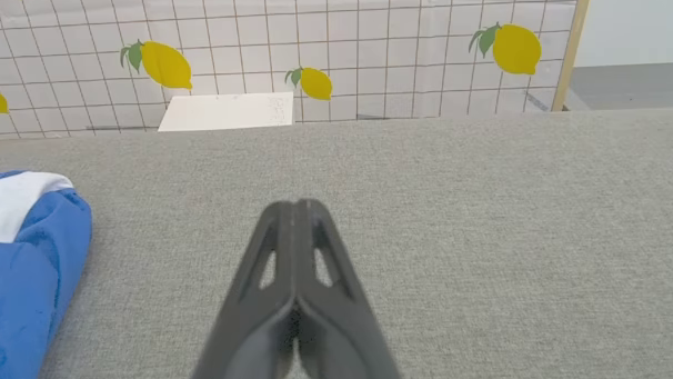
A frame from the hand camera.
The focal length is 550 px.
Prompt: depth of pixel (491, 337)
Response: approx. 266 millimeters

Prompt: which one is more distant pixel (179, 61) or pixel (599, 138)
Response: pixel (179, 61)

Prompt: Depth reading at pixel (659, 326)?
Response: approx. 272 millimeters

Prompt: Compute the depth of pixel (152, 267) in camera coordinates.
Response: approx. 304 millimeters

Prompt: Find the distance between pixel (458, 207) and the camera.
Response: approx. 345 millimeters

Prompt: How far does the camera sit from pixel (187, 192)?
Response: approx. 365 millimeters

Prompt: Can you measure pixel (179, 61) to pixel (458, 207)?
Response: approx. 696 millimeters

